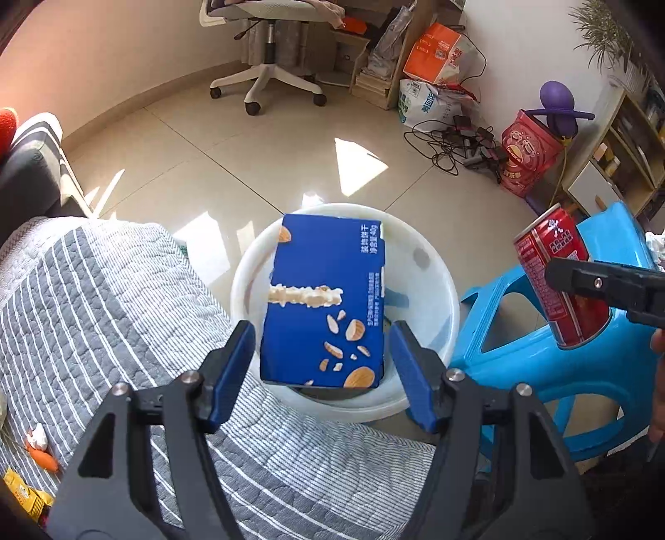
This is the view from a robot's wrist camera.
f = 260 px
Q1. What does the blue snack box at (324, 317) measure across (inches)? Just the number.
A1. 2.1

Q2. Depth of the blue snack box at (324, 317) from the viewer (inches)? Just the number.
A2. 4.4

